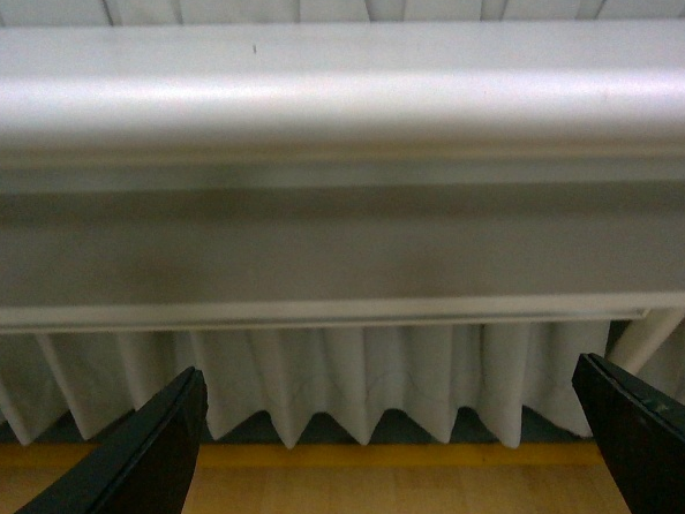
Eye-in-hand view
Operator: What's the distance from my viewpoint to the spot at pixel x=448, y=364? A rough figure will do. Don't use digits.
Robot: seventy-six centimetres
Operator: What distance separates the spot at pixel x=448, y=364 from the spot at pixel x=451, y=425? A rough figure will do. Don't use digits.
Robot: fourteen centimetres
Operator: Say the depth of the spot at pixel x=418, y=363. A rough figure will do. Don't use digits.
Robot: seventy-nine centimetres
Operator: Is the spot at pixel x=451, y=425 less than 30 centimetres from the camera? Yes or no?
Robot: no
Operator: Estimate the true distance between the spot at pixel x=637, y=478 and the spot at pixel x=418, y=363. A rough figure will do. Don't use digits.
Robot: seventy-two centimetres
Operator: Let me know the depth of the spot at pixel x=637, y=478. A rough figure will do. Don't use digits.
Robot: eight centimetres
